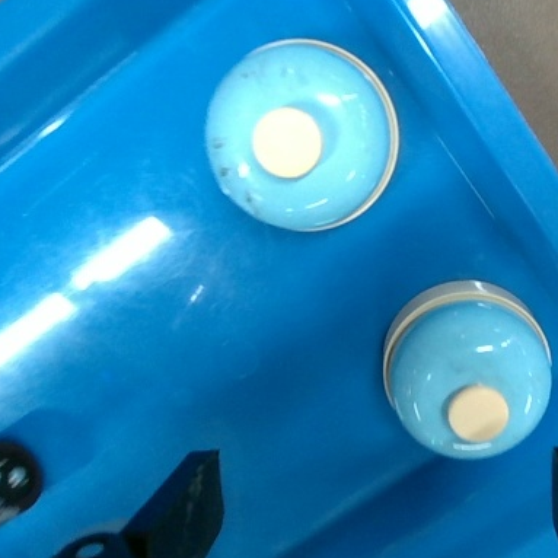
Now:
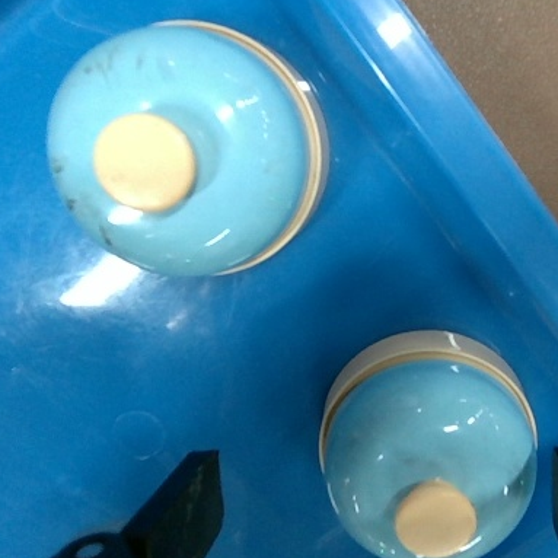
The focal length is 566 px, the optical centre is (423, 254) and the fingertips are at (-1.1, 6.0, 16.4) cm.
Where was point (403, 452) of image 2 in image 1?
[453, 365]
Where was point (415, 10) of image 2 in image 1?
[469, 35]
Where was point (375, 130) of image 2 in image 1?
[436, 124]
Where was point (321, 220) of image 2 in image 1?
[391, 192]
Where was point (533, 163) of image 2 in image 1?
[555, 154]
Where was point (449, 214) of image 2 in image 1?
[492, 191]
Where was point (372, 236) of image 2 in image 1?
[429, 206]
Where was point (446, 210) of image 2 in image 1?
[490, 188]
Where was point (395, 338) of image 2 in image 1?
[443, 286]
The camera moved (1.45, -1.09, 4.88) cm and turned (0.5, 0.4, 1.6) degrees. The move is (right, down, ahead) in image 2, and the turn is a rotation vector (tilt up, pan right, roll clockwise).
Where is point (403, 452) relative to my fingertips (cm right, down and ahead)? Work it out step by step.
Same point in image 1: (453, 365)
Lens distortion: small
Without the rotation = (453, 365) rotated by (-0.5, -0.4, -1.6) degrees = (452, 369)
Shift in y = 369 - 452 = -83 px
Pixels from centre = 369 - 254 = 115 px
Depth = (focal length × move down - pixels from centre × move ahead) / shift = (566 × (-1.09) - 115 × 4.88) / (-83) = (-616.94 - 561.2) / (-83) = -1178.14 / (-83) = 14.2 cm
Right of the camera = (x - centre x) × depth / focal length = (403 - 423) × 14.2 / 566 = -0.5 cm
Down from the camera = (y - centre y) × depth / focal length = (452 - 254) × 14.2 / 566 = 5.0 cm
Offset = (right, down, depth) - fingertips = (-0.5, 5.0, 14.2) - (-1.1, 6.0, 16.4) = (0.6, -1.0, -2.2) cm
Between the fingers? maybe
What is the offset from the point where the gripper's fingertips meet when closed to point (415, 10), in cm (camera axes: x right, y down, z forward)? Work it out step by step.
Same point in image 1: (469, 35)
Lens distortion: small
Without the rotation = (469, 35) rotated by (-0.5, -0.4, -1.6) degrees = (459, 40)
Shift in x = 459 - 415 = 44 px
Pixels from centre = 459 - 423 = 36 px
Depth = (focal length × move right - pixels from centre × move ahead) / shift = (566 × 1.45 - 36 × 4.88) / 44 = (820.7 - 175.68) / 44 = 645.02 / 44 = 14.7 cm
Right of the camera = (x - centre x) × depth / focal length = (415 - 423) × 14.7 / 566 = -0.2 cm
Down from the camera = (y - centre y) × depth / focal length = (10 - 254) × 14.7 / 566 = -6.3 cm
Offset = (right, down, depth) - fingertips = (-0.2, -6.3, 14.7) - (-1.1, 6.0, 16.4) = (0.9, -12.3, -1.7) cm
Between the fingers? no
